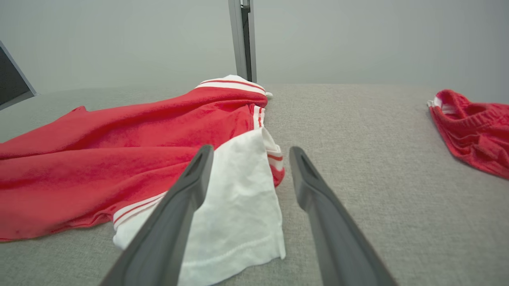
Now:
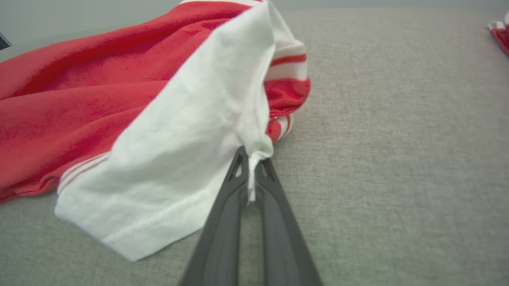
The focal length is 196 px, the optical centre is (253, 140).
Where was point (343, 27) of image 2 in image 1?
[317, 104]
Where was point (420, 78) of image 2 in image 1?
[367, 147]
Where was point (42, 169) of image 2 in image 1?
[95, 208]
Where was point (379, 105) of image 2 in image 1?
[336, 168]
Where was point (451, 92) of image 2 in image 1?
[389, 159]
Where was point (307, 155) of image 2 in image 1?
[284, 203]
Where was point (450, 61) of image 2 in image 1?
[392, 134]
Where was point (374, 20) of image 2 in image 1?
[341, 99]
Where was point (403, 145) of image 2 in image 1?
[349, 197]
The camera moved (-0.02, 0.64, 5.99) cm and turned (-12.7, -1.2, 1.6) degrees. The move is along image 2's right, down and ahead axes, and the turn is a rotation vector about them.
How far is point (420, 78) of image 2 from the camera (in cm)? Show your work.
Same point in image 1: (367, 147)
Lens distortion: small
Without the rotation = (367, 147) rotated by (12.7, 1.2, -1.6) degrees = (374, 100)
Parallax in x = 374 - 420 = -46 px
Pixels from centre = 374 - 253 = 121 px
Depth = (focal length * move right - pixels from centre * move ahead) / parallax = (196 * (-0.02) - 121 * 5.99) / (-46) = (-3.92 - 724.79) / (-46) = -728.71 / (-46) = 15.8 cm
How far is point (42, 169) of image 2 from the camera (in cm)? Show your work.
Same point in image 1: (95, 208)
Lens distortion: too large to triangulate
Depth: about 11.4 cm
